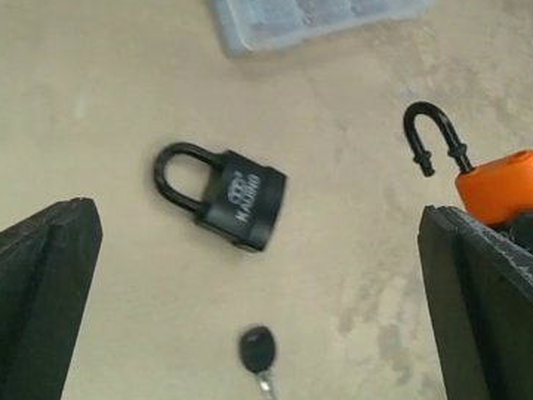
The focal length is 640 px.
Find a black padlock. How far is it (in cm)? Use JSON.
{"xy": [243, 190], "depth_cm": 41.5}
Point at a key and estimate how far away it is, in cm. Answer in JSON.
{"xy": [256, 345], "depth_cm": 42.1}
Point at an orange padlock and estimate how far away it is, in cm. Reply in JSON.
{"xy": [505, 185], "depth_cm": 30.6}
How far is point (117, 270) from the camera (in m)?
0.38
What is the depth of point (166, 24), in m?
0.44
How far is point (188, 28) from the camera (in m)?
0.45
